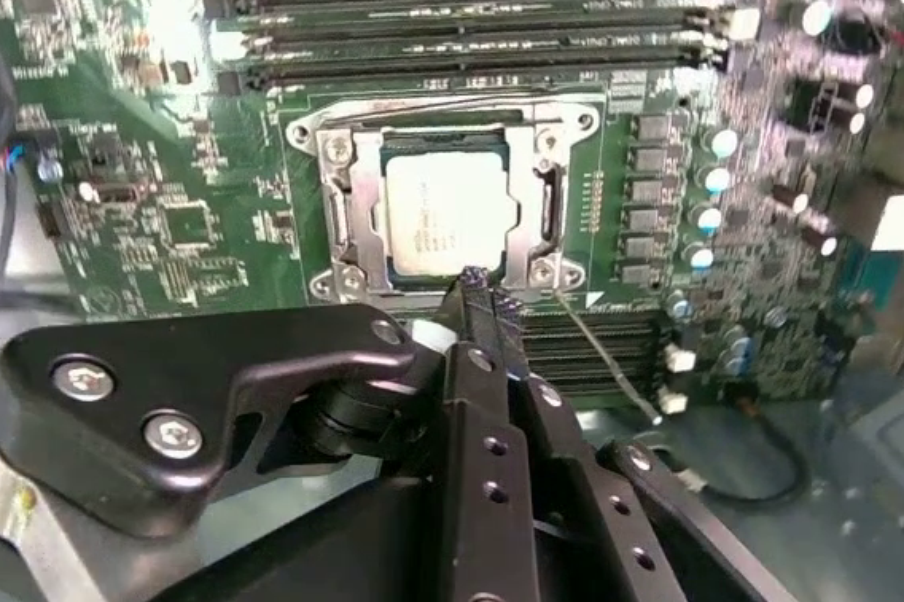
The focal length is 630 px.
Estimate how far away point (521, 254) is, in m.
0.224
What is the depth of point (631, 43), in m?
0.193
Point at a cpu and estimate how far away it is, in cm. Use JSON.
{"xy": [446, 212], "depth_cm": 21.5}
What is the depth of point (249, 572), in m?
0.064
